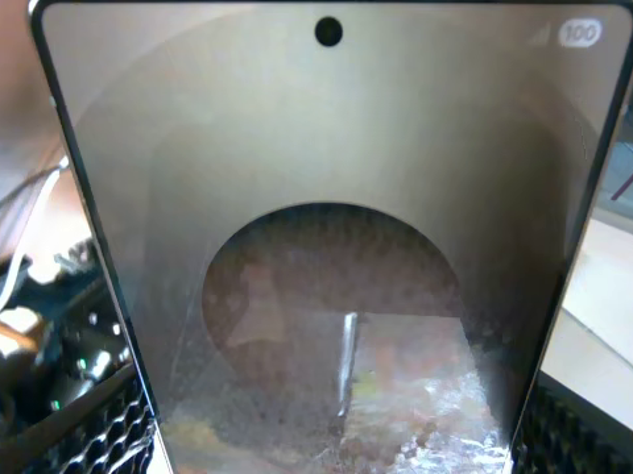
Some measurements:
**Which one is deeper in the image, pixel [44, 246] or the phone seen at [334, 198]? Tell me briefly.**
Depth comparison of the phone seen at [334, 198] and pixel [44, 246]: the farther is pixel [44, 246].

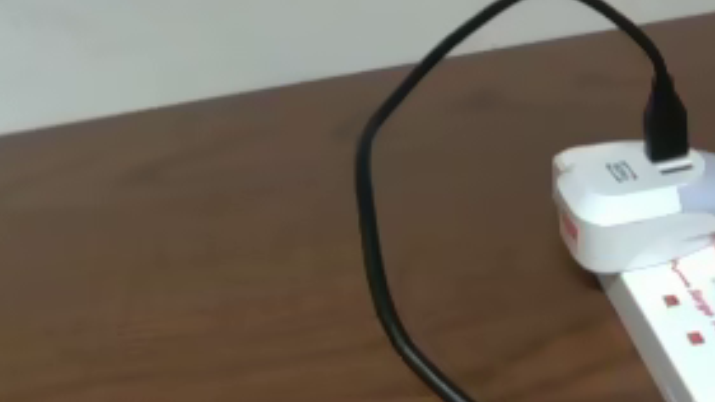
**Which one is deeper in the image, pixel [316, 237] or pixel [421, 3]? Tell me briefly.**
Depth comparison of pixel [421, 3] and pixel [316, 237]: the farther is pixel [421, 3].

